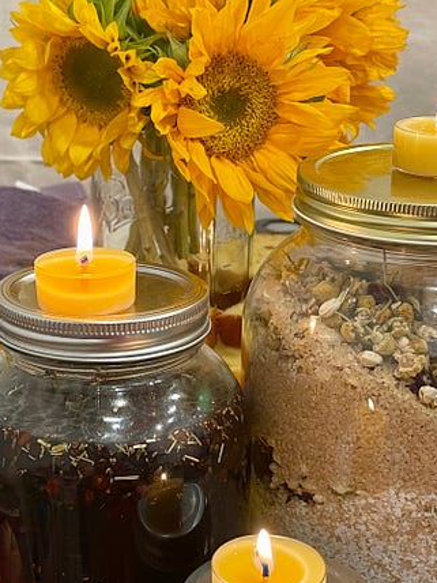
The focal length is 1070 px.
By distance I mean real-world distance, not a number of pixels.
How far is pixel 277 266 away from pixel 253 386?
8 centimetres

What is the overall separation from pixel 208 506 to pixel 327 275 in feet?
0.49

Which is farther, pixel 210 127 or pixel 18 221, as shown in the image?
pixel 18 221

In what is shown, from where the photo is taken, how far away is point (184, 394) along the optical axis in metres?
0.60

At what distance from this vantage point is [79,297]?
0.57 m

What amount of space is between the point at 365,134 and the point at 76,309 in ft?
2.68

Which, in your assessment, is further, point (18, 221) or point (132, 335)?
point (18, 221)

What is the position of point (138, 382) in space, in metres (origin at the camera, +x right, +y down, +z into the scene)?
(-0.04, 0.05, 0.59)

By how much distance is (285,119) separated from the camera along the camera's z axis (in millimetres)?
666

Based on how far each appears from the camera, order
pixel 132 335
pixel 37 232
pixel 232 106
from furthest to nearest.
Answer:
pixel 37 232
pixel 232 106
pixel 132 335

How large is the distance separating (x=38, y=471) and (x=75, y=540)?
44mm

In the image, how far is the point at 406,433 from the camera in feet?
1.90

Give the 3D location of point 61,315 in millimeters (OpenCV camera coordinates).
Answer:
(-85, 13, 573)

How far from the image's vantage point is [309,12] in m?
0.67

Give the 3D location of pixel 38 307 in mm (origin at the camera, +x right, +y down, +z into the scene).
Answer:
(-101, 9, 593)

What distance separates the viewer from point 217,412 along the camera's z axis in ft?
2.00

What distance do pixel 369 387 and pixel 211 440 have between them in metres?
0.09

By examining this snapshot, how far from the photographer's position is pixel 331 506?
62 centimetres

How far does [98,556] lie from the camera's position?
1.90ft

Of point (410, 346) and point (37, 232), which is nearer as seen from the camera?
point (410, 346)

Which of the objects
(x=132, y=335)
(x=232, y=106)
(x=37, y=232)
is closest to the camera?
(x=132, y=335)

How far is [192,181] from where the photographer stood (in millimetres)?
661
